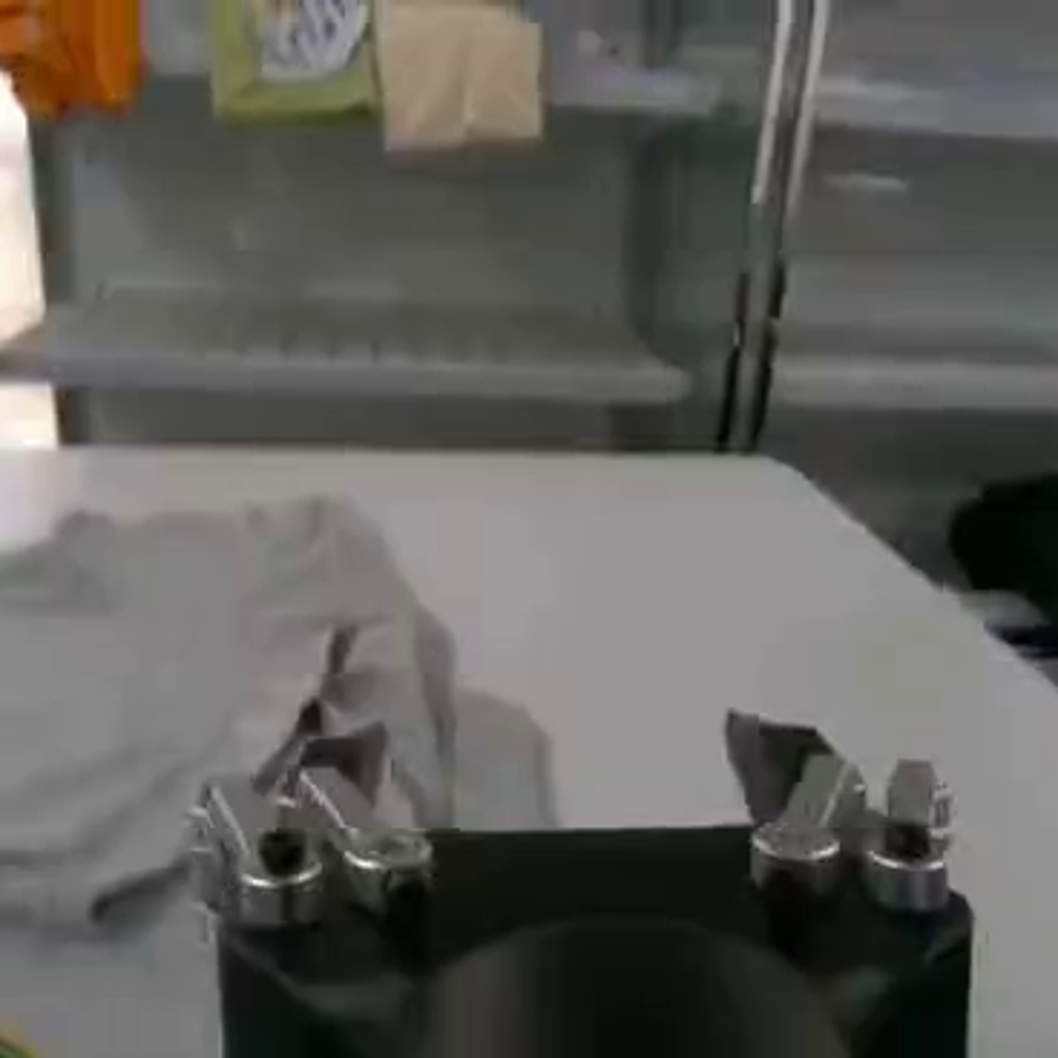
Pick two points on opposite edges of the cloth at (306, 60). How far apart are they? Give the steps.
True size: about 17.8 cm
Edges: (211, 60), (372, 60)
Apparent size = 372 - 211 = 161 px
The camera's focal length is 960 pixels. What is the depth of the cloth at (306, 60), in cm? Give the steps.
Depth = focal length * true size / apparent size = 960 * 17.8 / 161 = 106.1 cm
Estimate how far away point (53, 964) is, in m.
0.274
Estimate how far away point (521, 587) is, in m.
0.531
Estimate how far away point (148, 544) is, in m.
0.538
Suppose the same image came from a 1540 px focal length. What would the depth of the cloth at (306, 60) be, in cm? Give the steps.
Depth = focal length * true size / apparent size = 1540 * 17.8 / 161 = 170.3 cm
